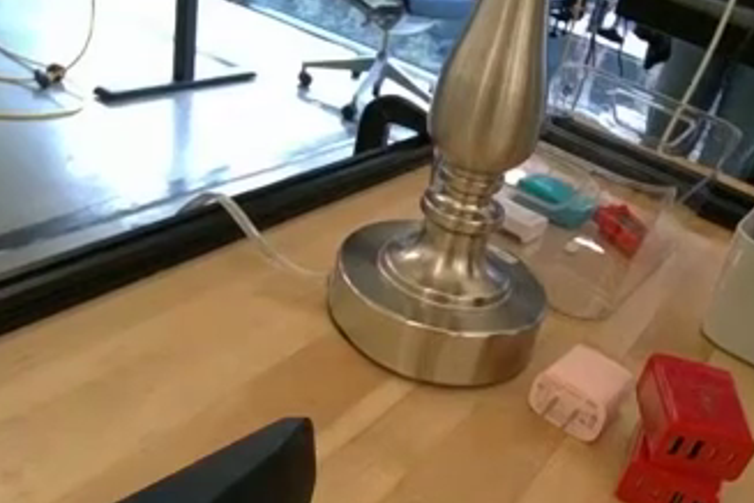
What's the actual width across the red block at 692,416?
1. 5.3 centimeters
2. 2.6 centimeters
1. 5.3 centimeters

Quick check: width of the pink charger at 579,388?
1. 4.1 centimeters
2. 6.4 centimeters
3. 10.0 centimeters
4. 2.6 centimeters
1. 4.1 centimeters

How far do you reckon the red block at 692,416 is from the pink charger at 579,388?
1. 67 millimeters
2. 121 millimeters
1. 67 millimeters

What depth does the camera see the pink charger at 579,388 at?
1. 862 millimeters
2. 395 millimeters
2. 395 millimeters

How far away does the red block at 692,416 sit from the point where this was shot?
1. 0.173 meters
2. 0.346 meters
2. 0.346 meters

